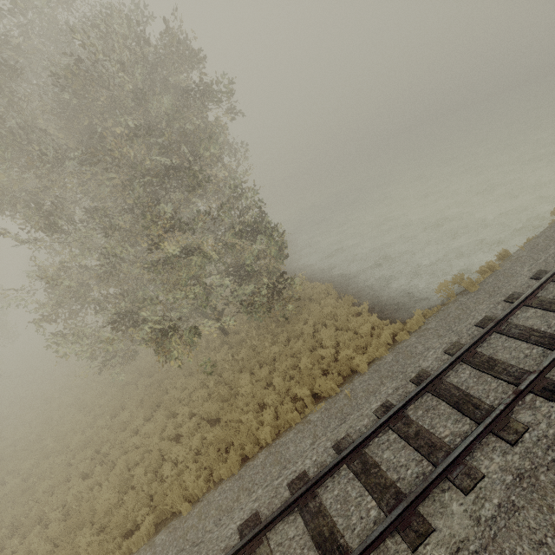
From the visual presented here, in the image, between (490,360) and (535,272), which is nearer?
(490,360)

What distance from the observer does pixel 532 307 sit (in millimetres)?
8109

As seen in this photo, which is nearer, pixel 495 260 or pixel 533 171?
pixel 495 260

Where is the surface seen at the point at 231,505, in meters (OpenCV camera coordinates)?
(-1.18, 5.81, 7.08)

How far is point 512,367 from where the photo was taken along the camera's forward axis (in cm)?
681

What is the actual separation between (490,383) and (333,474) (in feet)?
14.4

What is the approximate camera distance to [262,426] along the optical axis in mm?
9562

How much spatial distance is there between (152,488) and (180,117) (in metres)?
12.6

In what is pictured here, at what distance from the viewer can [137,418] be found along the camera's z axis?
12.5 metres

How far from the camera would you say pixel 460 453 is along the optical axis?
18.6ft

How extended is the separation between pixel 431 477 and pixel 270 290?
977 cm

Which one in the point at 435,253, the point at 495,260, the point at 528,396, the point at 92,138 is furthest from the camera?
the point at 435,253

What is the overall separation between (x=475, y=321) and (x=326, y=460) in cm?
611

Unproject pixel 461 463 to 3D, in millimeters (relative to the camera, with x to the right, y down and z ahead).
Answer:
(3694, 3729, 5562)

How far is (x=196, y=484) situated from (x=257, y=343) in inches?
247

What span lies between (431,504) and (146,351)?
698 inches

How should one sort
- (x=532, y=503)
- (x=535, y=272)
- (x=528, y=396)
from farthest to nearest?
1. (x=535, y=272)
2. (x=528, y=396)
3. (x=532, y=503)

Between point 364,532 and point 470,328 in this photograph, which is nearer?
point 364,532

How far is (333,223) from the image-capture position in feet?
94.3

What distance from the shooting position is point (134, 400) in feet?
45.6

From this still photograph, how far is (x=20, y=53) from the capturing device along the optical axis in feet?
30.1

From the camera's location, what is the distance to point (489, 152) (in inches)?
1109

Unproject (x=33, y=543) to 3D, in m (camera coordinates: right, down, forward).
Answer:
(-8.10, 8.82, 9.21)
